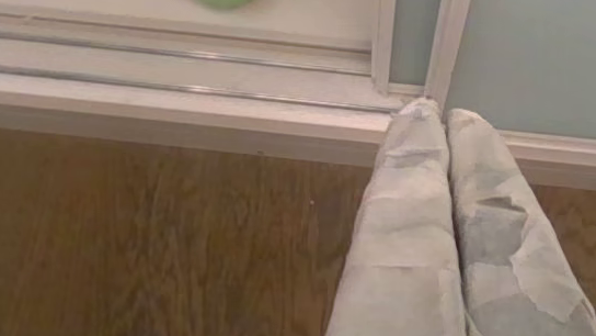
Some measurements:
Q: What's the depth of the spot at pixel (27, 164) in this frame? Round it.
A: Approximately 78 centimetres.
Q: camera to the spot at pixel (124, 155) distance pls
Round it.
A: Roughly 78 centimetres.
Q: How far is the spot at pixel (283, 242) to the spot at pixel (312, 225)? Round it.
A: Roughly 3 centimetres in a straight line.
